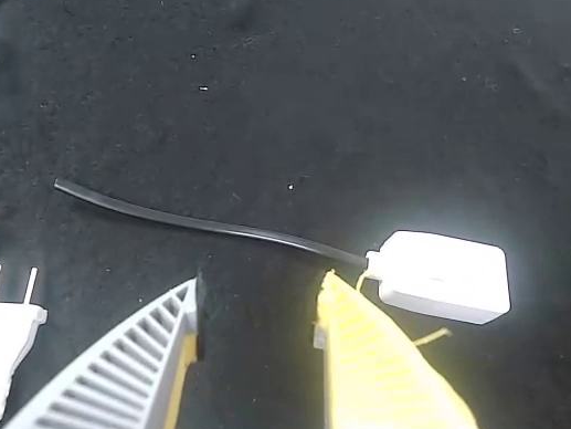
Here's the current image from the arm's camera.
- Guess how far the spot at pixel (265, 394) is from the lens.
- The camera is 18.8 centimetres from the spot at pixel (265, 394).
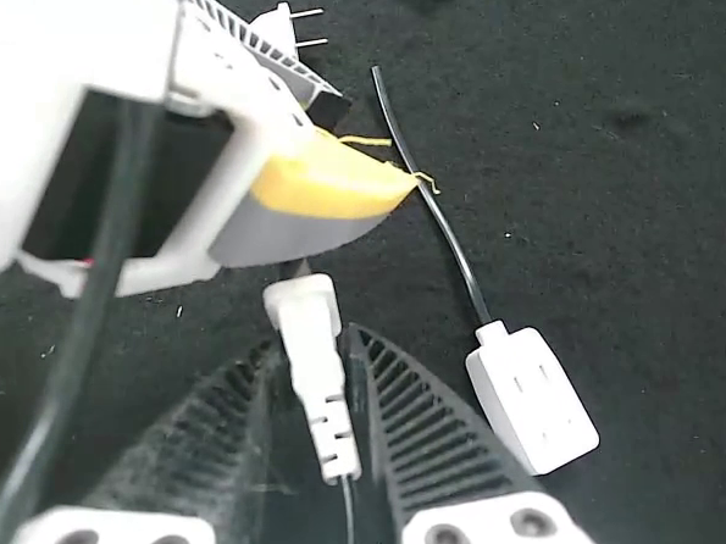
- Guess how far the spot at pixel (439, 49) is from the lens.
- The camera is 28.3 centimetres from the spot at pixel (439, 49).
